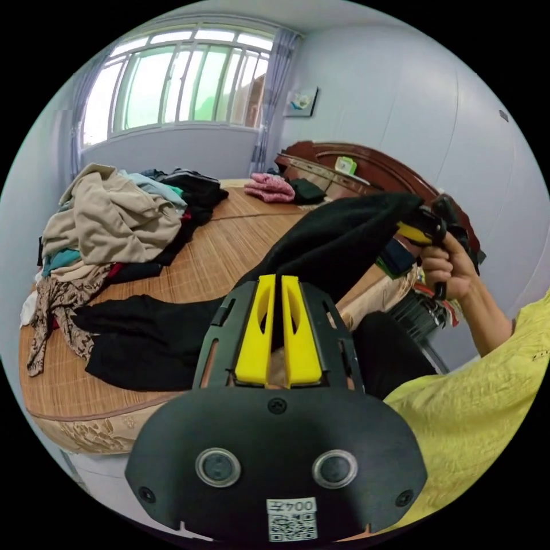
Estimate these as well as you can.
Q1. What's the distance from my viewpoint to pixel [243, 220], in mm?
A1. 943

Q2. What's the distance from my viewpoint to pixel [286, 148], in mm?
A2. 2040

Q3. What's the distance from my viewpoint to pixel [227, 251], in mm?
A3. 697

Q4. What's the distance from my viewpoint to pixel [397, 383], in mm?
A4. 329

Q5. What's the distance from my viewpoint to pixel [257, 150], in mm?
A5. 2103

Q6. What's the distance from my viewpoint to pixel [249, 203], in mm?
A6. 1169

